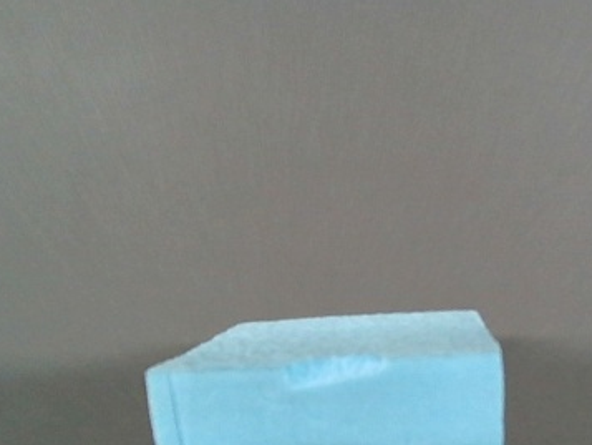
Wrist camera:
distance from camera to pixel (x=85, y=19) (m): 0.23
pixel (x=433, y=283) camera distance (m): 0.22
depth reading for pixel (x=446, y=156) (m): 0.22
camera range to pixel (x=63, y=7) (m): 0.23
